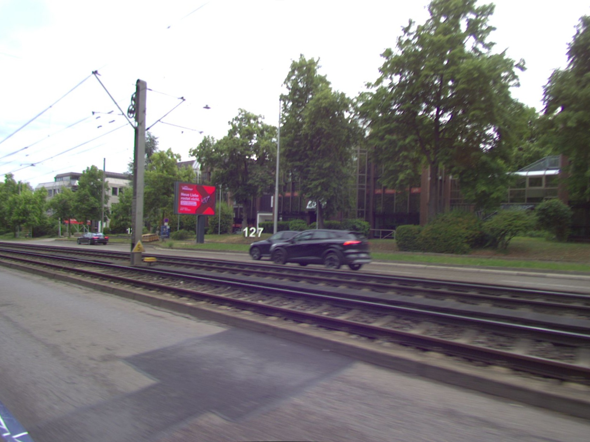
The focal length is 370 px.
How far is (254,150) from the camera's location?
33.7 m

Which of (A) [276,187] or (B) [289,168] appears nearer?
(B) [289,168]

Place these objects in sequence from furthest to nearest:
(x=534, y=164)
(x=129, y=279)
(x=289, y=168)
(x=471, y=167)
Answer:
(x=534, y=164) → (x=289, y=168) → (x=471, y=167) → (x=129, y=279)

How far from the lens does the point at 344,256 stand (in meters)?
13.2

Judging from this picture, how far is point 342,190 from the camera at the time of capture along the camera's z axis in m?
27.9

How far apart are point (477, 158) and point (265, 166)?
57.7 ft

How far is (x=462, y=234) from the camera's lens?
69.2ft

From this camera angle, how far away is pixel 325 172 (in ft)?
85.8

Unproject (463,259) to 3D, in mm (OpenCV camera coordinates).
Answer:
(8315, 1833, 18476)

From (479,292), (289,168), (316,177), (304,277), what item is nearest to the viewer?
(479,292)

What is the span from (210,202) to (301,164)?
10.5m

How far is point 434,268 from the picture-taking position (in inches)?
664

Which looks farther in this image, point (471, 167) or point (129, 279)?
point (471, 167)

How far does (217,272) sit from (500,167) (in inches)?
741

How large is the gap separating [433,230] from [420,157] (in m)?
7.97

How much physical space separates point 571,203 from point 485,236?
7949mm

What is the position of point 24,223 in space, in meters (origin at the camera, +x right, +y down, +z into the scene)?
(-47.68, 0.50, 63.25)

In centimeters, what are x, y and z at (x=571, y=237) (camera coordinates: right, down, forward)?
(1824, 103, 2503)

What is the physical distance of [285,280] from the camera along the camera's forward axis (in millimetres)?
10597

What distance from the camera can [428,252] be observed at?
73.6 feet

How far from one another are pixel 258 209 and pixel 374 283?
44495 millimetres

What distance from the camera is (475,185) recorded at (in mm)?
21961

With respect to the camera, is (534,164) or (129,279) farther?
(534,164)
